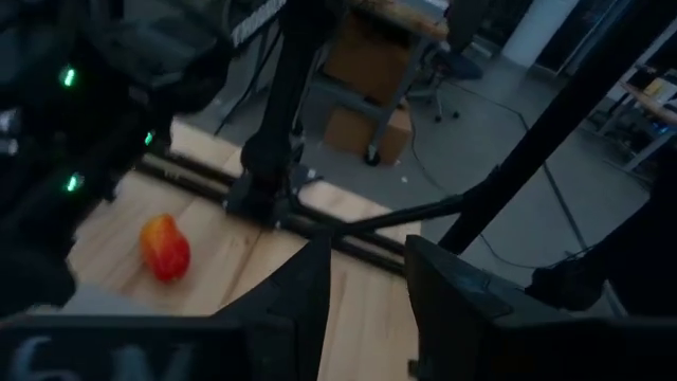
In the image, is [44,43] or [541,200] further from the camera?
[541,200]

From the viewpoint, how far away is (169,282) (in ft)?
1.734

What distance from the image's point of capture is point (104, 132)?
23.5cm

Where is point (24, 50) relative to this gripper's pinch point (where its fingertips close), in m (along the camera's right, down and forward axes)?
(-0.180, -0.096, 0.074)

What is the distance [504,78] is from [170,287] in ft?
19.467

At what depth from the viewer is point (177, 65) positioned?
260 mm

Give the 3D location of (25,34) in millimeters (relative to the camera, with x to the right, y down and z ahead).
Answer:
(-174, -88, 187)

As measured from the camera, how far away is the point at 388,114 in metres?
2.412

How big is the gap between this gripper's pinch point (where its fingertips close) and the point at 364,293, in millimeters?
567

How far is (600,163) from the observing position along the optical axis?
4728 mm

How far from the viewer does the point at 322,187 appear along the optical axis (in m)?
0.822

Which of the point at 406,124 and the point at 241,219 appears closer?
the point at 241,219

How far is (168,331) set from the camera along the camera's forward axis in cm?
3.3

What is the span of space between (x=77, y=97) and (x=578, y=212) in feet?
13.250

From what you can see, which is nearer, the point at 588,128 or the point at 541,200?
the point at 541,200

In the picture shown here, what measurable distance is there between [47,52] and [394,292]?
62.2 centimetres

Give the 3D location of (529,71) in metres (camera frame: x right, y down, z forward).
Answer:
(3.318, -2.150, 5.976)

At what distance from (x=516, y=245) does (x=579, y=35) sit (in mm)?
4710

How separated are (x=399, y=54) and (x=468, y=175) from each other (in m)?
1.334

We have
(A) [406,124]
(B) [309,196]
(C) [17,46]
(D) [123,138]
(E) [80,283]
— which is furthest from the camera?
(A) [406,124]

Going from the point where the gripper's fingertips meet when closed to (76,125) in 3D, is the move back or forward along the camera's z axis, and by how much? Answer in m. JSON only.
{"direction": "forward", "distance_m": 0.105}

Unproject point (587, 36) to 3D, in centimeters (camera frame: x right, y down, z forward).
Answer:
(391.3, -249.2, 537.1)

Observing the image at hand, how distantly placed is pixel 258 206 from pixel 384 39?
6.244 feet

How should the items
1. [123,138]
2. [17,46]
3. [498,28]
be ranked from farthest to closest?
[498,28]
[123,138]
[17,46]

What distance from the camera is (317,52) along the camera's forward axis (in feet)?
1.622

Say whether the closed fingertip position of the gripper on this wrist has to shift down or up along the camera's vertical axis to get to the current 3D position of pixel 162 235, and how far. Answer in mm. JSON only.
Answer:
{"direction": "down", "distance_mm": 45}

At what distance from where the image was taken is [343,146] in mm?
2651
